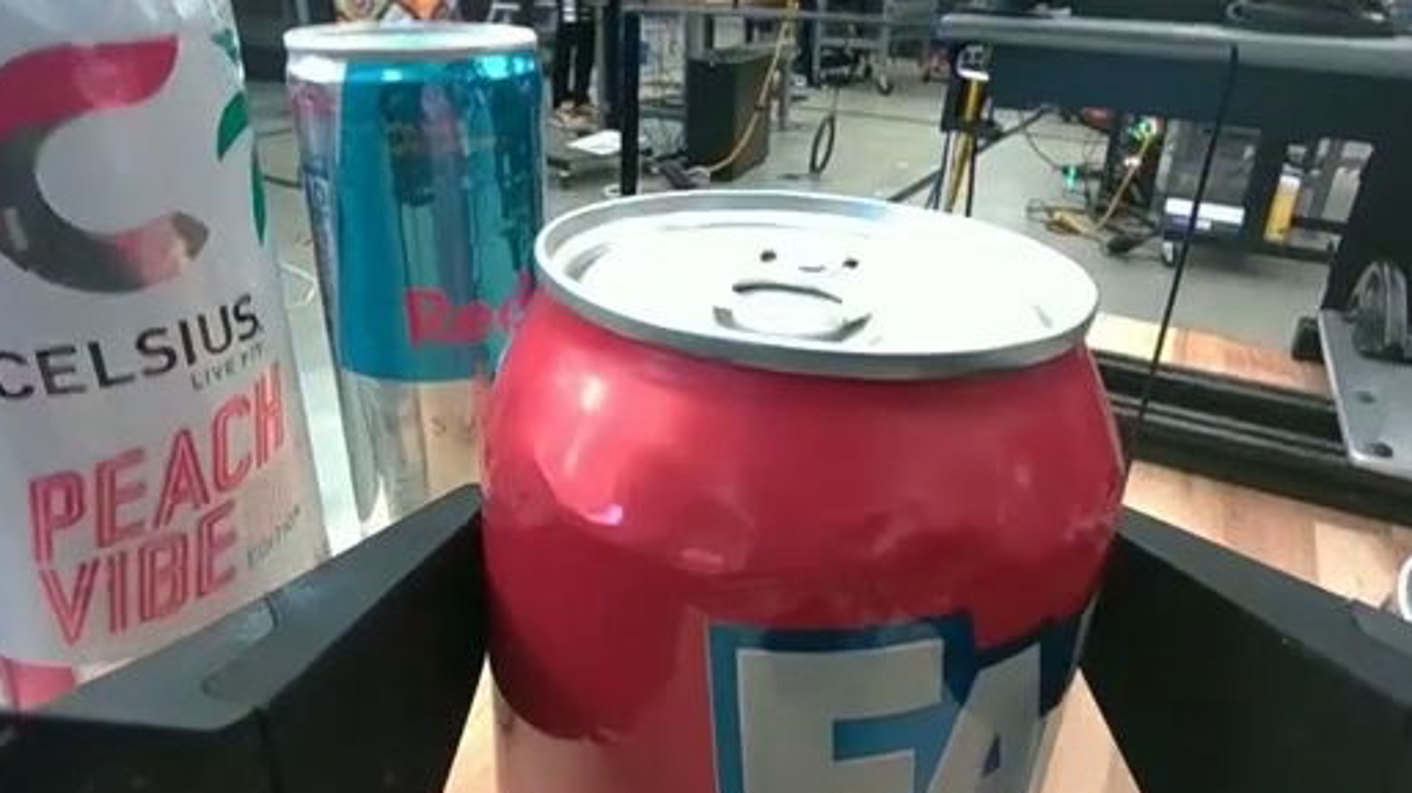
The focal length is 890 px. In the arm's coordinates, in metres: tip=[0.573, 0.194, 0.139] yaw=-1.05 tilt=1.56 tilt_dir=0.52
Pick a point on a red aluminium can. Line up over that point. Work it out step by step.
Red aluminium can: at (807, 458)
Going straight down, the gripper lands at: (778, 524)
Offset right in the picture ~ -0.002 m
Offset up in the picture ~ -0.036 m, ignoring height (the point only appears above the landing spot because of the viewpoint)
Picture right, in the arm's axes = (cos(yaw), sin(yaw)) = (cos(-1.05), sin(-1.05)) = (0.498, -0.867)
Picture up, in the arm's axes = (-sin(yaw), cos(yaw)) = (0.867, 0.498)
Move = offset right * picture right + offset up * picture up = -0.002 * (0.498, -0.867) + (-0.036) * (0.867, 0.498) = (-0.032, -0.016) m
Goal = tip + move = (0.573, 0.194) + (-0.032, -0.016) = (0.541, 0.178) m
Distance to move = sqrt((-0.032)**2 + (-0.016)**2) = 0.036 m
Lined up before moving (within 0.02 m)? 0.036 >= 0.02, so no
